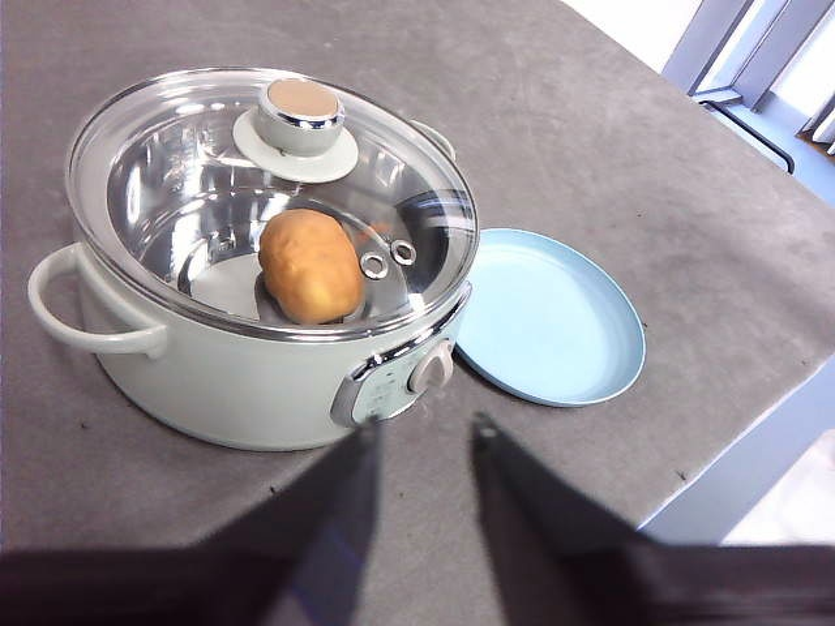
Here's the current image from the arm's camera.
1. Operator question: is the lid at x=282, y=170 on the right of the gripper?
no
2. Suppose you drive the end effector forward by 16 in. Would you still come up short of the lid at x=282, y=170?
no
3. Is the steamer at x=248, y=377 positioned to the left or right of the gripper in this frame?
left
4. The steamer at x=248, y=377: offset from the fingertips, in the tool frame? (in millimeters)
left 93 mm; down 67 mm; forward 162 mm
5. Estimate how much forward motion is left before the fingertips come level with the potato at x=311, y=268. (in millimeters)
241 mm
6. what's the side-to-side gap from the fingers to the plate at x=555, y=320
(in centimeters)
right 11.8 cm
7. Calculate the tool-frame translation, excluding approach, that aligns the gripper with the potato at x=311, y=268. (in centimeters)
left 7.2 cm; down 3.1 cm
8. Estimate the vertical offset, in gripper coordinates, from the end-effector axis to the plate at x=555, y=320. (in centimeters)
down 12.4 cm
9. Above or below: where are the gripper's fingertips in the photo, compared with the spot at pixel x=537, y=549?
above
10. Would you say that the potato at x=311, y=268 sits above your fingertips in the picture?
yes
